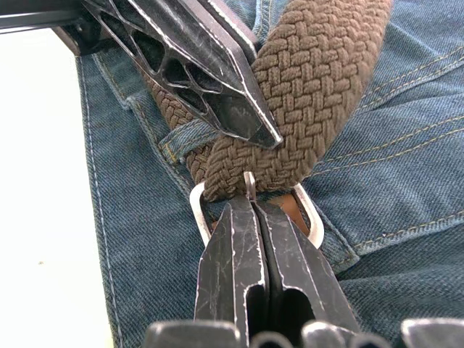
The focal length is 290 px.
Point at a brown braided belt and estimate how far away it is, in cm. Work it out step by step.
Position in the image: (313, 65)
Endpoints: (253, 69), (341, 128)
Apparent size = √((341 - 253)² + (128 - 69)²) = 106 px
Physical size ≈ 3.2 cm
Depth = focal length × physical size / apparent size = 290 × 3.2 / 106 = 8.8 cm
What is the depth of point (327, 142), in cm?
8.7
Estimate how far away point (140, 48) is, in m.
0.09
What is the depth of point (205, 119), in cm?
9.4
